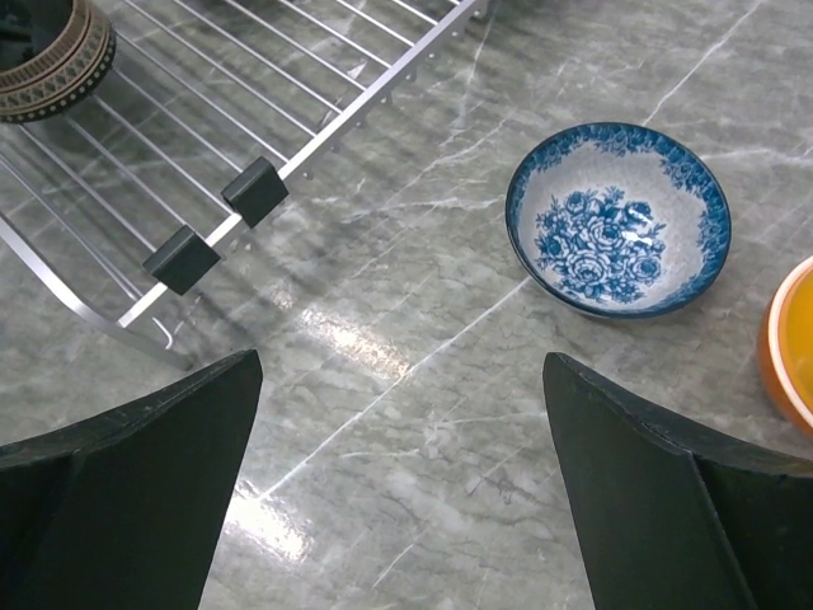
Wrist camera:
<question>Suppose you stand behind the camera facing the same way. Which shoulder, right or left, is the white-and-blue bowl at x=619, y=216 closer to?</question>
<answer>right</answer>
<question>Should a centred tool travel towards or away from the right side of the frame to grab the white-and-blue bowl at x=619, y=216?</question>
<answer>towards</answer>
